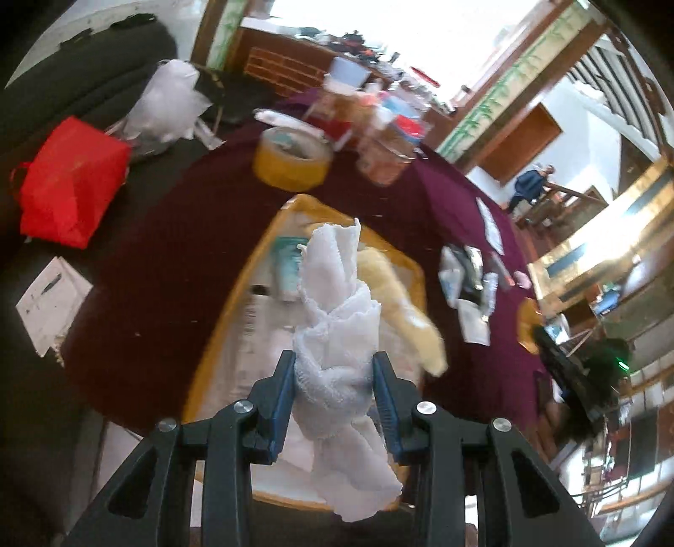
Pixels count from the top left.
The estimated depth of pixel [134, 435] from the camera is 14 cm.
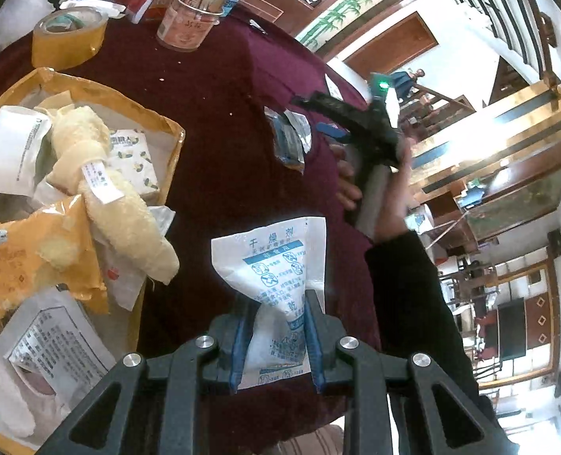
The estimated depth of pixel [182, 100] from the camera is 25 cm.
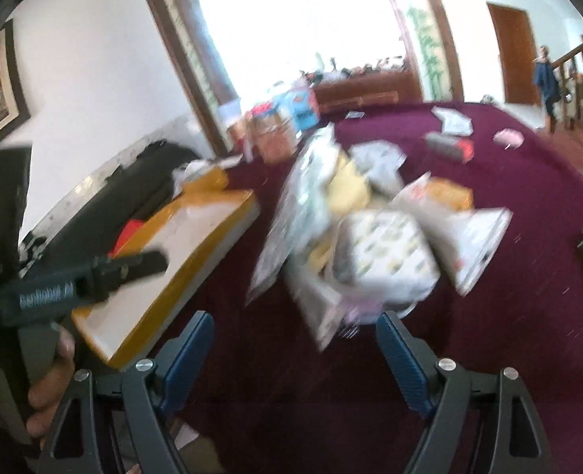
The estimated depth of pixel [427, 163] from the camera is 33 cm.
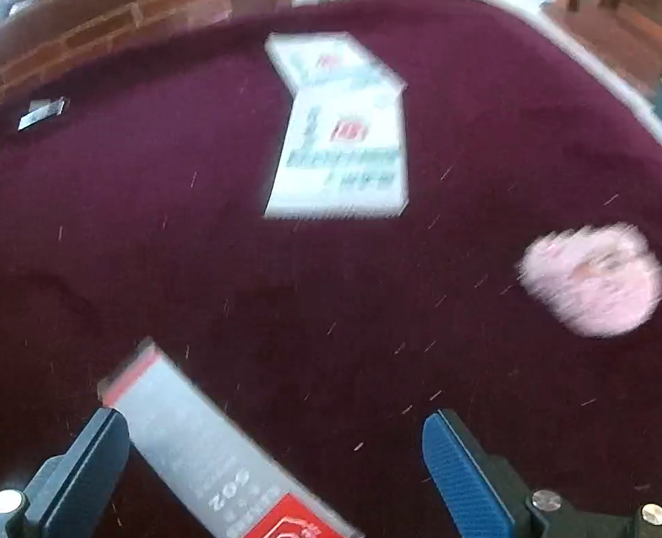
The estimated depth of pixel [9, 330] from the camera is 18 cm.
